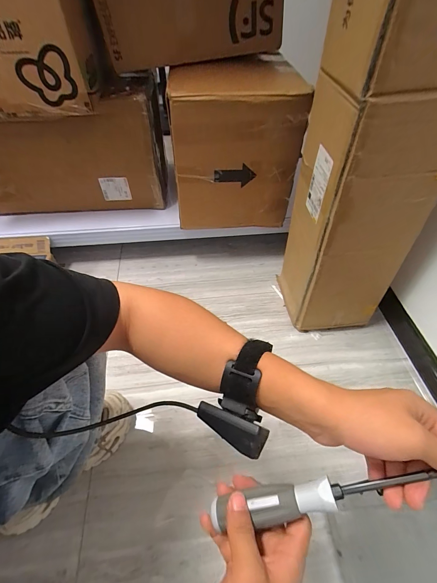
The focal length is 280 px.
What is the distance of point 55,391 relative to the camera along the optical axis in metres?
0.30

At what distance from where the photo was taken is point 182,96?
0.59 m

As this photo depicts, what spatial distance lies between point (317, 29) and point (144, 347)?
0.91 m

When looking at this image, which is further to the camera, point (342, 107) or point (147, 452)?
point (147, 452)

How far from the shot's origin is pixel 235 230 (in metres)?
0.85

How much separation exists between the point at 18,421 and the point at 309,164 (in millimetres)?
652

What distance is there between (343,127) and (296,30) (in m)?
0.36

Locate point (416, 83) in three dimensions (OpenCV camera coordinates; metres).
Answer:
(0.259, -0.271, 0.369)

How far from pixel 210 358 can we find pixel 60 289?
0.15m

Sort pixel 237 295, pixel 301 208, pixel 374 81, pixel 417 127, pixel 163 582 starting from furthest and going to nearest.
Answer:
pixel 237 295 → pixel 301 208 → pixel 163 582 → pixel 417 127 → pixel 374 81

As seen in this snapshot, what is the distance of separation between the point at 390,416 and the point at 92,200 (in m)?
0.91

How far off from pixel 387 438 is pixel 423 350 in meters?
0.63

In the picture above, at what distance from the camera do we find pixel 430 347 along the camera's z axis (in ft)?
2.17

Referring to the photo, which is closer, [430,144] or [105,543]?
[430,144]

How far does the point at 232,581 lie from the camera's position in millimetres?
202

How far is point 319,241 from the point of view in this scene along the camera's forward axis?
22.64 inches

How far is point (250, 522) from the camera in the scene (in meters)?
0.24

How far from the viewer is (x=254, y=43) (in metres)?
0.68

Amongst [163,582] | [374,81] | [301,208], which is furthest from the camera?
[301,208]

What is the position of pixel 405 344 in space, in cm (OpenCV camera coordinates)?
(48.8, 13.8, 73.8)

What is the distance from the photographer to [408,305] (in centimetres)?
69.9

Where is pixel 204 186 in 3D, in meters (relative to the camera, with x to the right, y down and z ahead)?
(-0.036, -0.270, 0.729)

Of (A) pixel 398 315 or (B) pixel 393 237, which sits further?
(A) pixel 398 315
